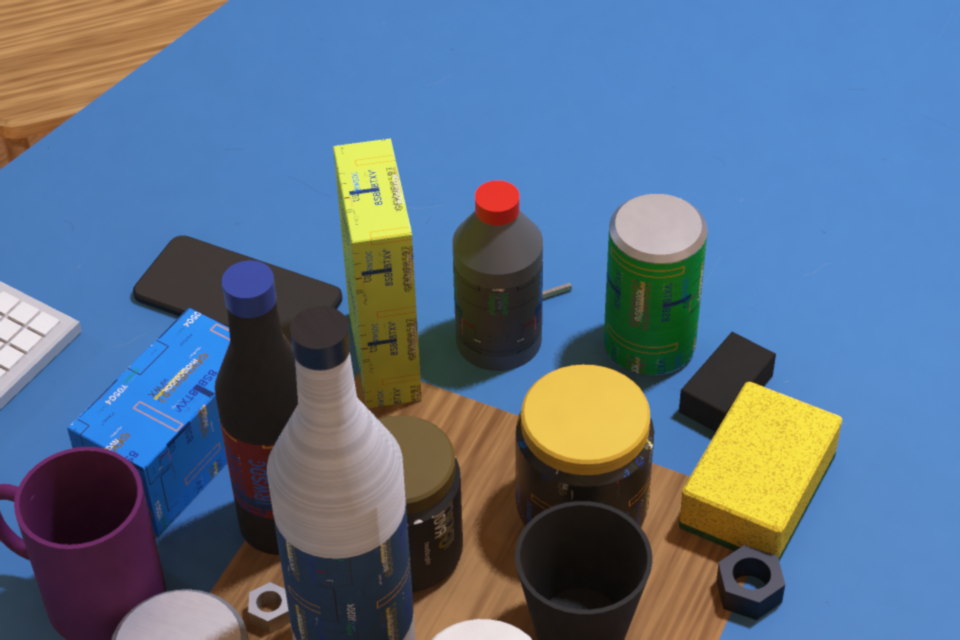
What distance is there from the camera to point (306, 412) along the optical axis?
40.47 inches

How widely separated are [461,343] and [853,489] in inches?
11.46

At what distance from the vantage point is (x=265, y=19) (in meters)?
1.641

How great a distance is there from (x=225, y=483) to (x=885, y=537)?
44.1cm

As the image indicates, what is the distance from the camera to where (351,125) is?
5.082ft

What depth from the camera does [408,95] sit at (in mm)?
1572

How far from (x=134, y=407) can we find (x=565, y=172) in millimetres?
421

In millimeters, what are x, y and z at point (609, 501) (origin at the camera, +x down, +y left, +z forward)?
(115, -82, 1219)

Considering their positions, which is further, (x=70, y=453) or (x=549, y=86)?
(x=549, y=86)

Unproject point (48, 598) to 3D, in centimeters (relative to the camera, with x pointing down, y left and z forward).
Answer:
(17.3, 26.8, 119.8)

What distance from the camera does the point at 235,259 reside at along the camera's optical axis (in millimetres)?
1438

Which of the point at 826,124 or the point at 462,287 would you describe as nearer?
the point at 462,287

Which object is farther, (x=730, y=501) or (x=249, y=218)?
(x=249, y=218)

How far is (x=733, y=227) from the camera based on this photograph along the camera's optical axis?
4.806 feet

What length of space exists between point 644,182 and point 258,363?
45.8cm

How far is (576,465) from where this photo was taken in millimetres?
1195

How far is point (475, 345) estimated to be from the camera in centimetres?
135.8

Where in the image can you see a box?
[379,272]

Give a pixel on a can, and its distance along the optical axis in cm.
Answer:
[654, 283], 129.1 cm
